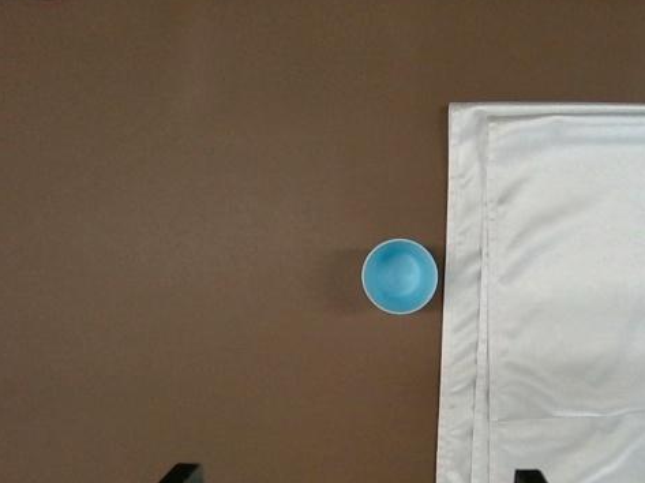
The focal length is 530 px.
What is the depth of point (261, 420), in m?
0.63
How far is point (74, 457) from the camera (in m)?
0.63
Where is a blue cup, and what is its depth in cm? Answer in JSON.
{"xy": [398, 273], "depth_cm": 58.4}
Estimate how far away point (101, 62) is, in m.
0.61
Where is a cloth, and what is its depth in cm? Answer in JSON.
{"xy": [636, 304], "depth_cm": 62.5}
